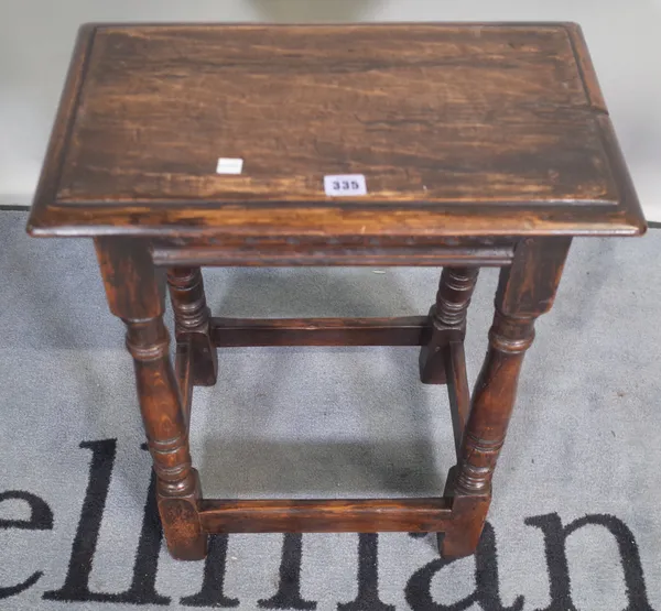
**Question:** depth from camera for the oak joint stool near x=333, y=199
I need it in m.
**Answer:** The oak joint stool near x=333, y=199 sits about 1.05 metres away.

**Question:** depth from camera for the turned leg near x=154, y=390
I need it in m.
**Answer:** The turned leg near x=154, y=390 sits about 1.19 metres away.

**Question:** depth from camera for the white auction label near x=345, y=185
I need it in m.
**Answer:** The white auction label near x=345, y=185 sits about 1.06 metres away.

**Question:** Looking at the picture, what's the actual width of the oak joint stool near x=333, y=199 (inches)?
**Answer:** Just about 19 inches.

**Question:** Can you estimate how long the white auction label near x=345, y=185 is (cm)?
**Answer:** My estimate is 3 centimetres.

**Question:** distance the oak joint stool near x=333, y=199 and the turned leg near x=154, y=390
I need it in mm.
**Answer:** roughly 259 millimetres

